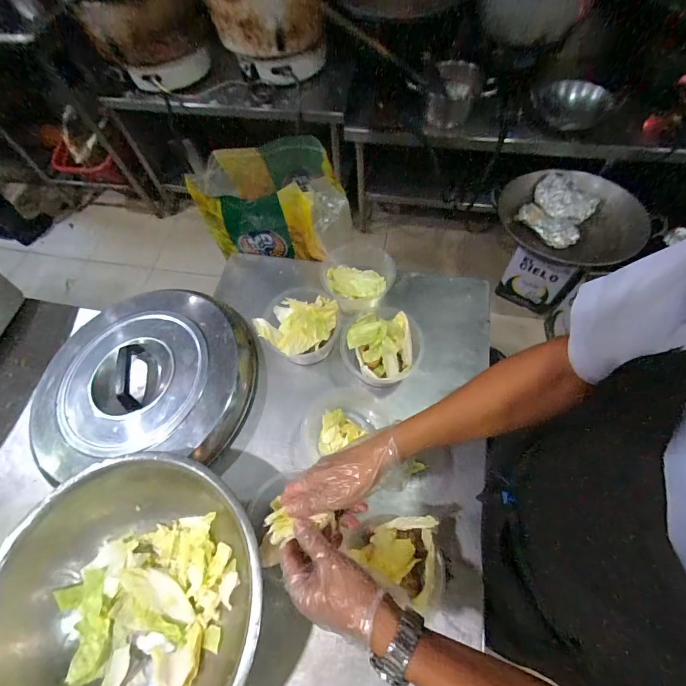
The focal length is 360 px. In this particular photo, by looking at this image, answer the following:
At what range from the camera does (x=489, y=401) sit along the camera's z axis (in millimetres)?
424

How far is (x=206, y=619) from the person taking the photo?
527mm

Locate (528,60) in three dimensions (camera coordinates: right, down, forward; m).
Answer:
(0.598, -0.910, 1.165)

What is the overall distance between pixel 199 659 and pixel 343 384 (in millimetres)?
458

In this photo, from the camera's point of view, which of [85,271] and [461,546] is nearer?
[461,546]

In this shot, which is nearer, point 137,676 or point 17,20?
point 137,676

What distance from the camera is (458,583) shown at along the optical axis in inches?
21.54

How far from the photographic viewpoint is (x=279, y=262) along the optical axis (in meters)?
0.829

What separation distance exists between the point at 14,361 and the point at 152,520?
51.7 centimetres

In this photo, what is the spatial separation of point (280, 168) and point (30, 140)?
168.7cm

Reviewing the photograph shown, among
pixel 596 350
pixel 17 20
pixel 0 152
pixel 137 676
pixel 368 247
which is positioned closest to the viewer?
pixel 596 350

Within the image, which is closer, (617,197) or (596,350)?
(596,350)

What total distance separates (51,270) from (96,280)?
0.299 metres

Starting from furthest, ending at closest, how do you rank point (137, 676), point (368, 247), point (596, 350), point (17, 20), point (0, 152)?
point (0, 152) → point (17, 20) → point (368, 247) → point (137, 676) → point (596, 350)

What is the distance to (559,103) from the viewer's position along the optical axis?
1.318 metres

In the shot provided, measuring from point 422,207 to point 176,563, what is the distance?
1.602 meters

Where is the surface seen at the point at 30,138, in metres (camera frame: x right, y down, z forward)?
(-1.448, -0.947, 1.676)

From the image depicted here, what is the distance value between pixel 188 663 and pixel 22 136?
2209 millimetres

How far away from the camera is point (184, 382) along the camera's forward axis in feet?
2.197

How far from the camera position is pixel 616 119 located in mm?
1194

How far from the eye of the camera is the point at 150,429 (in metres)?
0.638

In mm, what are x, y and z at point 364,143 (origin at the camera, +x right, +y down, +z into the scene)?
(83, -759, 1376)

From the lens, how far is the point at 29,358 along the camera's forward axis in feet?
2.631
